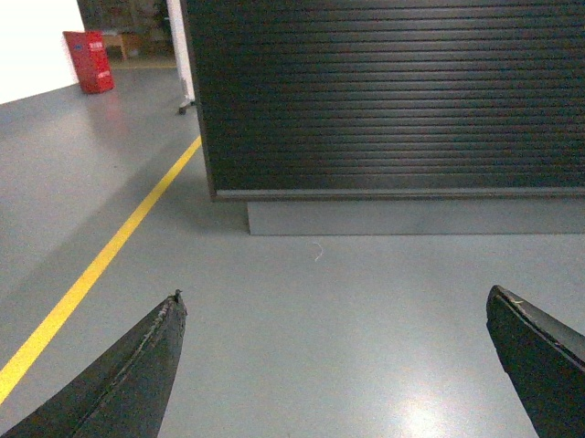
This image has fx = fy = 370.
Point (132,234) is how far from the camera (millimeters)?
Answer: Looks like 1269 millimeters.
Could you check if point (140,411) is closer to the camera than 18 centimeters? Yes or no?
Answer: yes
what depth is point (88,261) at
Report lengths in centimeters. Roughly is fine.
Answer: Maybe 113 centimeters.
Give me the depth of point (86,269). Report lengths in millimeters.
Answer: 1098 millimeters, roughly.
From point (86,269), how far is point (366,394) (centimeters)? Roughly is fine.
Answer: approx 89 centimeters
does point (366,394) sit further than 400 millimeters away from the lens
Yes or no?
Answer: yes
